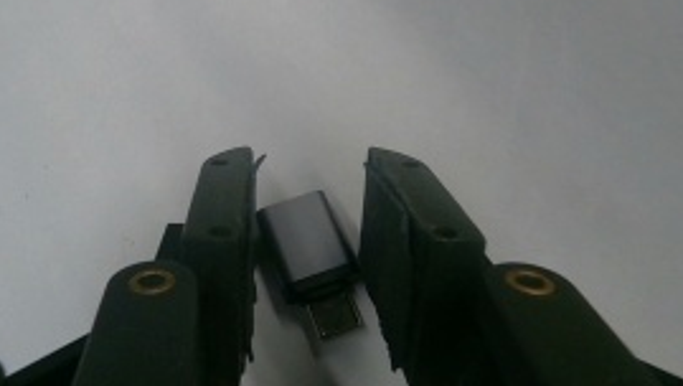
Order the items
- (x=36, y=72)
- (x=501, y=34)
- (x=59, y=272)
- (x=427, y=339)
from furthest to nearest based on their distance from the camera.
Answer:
(x=501, y=34) → (x=36, y=72) → (x=59, y=272) → (x=427, y=339)

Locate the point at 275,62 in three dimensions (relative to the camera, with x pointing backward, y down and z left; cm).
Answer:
(-13.1, -3.1, 1.6)

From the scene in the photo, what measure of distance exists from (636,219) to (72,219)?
116 millimetres

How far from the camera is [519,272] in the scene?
71 mm

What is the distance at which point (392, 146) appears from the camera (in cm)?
12.4

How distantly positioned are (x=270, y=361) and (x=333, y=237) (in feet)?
0.084

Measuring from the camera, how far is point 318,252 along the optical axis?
101 millimetres

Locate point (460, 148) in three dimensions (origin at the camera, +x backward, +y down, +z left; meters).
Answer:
(-0.126, -0.010, -0.026)

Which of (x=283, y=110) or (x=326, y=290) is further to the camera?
(x=283, y=110)

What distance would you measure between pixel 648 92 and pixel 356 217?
0.077 meters

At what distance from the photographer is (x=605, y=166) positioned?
0.128m

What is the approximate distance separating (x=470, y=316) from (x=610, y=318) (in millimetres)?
53

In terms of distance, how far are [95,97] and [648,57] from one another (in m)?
0.133

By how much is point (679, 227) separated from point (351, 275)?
7.0 centimetres

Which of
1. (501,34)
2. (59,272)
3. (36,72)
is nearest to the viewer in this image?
(59,272)

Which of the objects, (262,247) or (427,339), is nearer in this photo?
(427,339)

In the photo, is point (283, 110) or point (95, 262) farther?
point (283, 110)

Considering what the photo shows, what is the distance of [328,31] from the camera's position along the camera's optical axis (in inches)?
5.39

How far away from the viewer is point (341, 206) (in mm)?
116

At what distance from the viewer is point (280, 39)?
0.134 metres

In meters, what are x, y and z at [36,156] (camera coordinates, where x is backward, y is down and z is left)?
(-0.112, -0.008, 0.066)

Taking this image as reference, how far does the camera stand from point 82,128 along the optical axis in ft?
0.382

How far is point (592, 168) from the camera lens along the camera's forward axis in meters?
0.128
